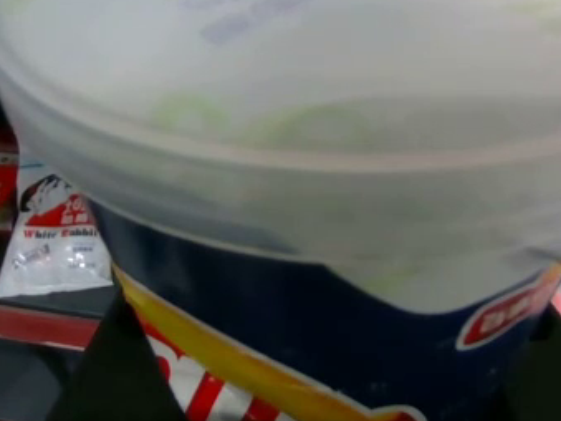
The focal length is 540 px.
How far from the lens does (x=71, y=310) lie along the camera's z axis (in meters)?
0.607

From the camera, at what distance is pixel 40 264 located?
616 mm

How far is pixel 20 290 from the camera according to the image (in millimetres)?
613

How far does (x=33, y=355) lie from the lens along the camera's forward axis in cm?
98.0

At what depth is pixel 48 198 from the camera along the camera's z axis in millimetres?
640

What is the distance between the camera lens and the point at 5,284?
2.020ft

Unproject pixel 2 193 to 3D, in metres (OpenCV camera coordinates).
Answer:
(-0.339, -0.021, 0.648)

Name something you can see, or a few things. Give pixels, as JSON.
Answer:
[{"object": "translucent plastic lid", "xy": [354, 78]}]

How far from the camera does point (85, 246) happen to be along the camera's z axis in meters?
0.622

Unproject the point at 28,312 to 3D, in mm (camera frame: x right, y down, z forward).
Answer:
(-287, 115, 611)

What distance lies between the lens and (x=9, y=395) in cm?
94.6
